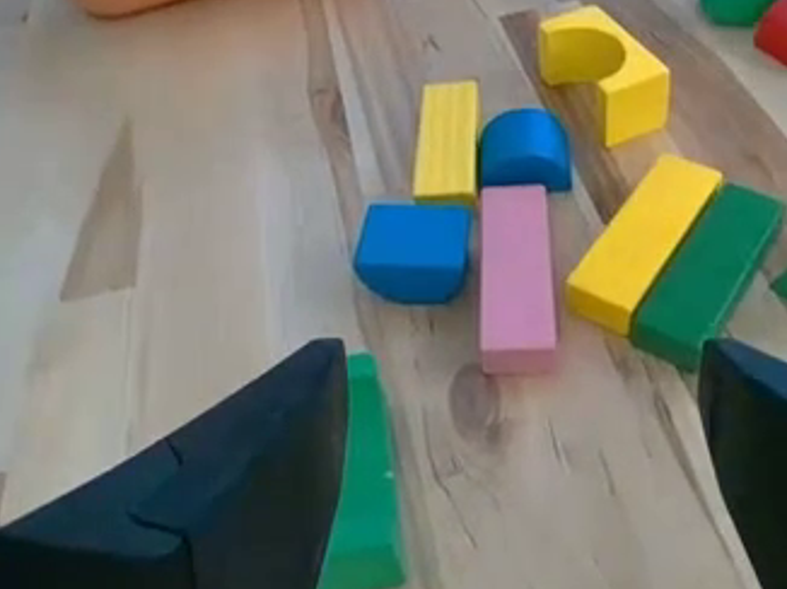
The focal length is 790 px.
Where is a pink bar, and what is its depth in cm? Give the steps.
Pixel: (517, 225)
Edge pixels: (481, 280), (551, 280)
Span in pixels = 551 - 481 = 70 px
True span ~ 2.4 cm
Depth = focal length * true span / span in pixels = 790 * 2.4 / 70 = 27.1 cm
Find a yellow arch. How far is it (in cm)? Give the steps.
Pixel: (592, 54)
Edge pixels: (550, 17), (658, 128)
Span in pixels = sqrt((658 - 550)**2 + (128 - 17)**2) = 155 px
True span ~ 6.9 cm
Depth = focal length * true span / span in pixels = 790 * 6.9 / 155 = 35.2 cm
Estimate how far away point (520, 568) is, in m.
0.22
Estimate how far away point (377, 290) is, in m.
0.28
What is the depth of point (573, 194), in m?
0.32
